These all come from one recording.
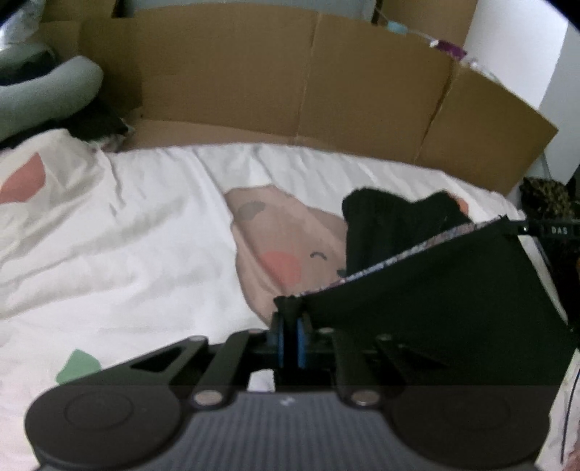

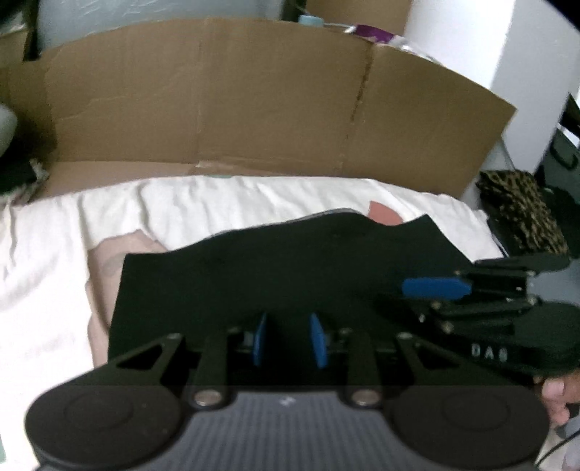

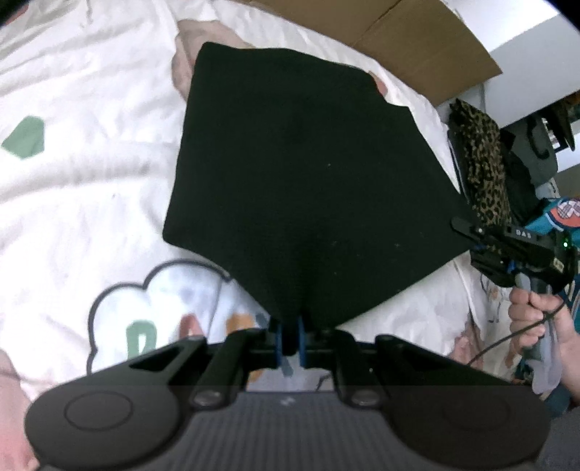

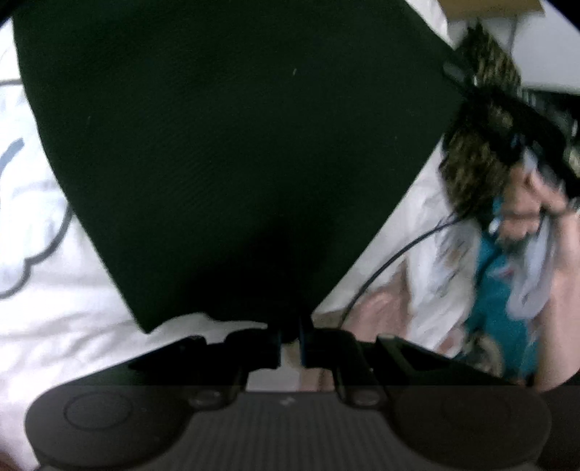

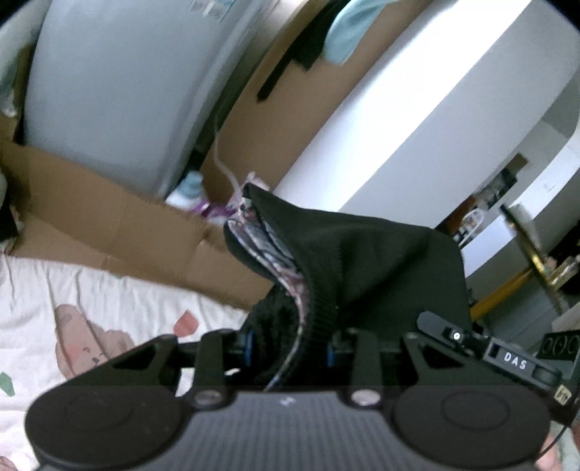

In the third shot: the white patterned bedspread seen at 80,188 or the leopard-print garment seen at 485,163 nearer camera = white patterned bedspread
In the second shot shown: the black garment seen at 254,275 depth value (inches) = 7.3
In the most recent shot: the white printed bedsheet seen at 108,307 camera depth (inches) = 19.2
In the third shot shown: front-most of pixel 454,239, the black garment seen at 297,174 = black garment seen at 297,174
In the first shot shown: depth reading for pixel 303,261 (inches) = 9.1
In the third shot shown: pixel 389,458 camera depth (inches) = 1.5
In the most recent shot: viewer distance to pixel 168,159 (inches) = 19.6
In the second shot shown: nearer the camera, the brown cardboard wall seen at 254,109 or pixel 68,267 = pixel 68,267
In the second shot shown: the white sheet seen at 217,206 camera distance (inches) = 11.0
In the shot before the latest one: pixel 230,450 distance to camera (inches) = 1.6
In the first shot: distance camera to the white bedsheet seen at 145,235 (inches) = 8.6
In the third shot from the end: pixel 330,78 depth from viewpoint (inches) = 10.5
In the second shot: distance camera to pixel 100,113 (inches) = 11.5
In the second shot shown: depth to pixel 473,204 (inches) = 16.1
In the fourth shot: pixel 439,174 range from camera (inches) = 10.1
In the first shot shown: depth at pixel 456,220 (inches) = 9.2
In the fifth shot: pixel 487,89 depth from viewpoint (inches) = 12.0
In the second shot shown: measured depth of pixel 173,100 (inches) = 11.7
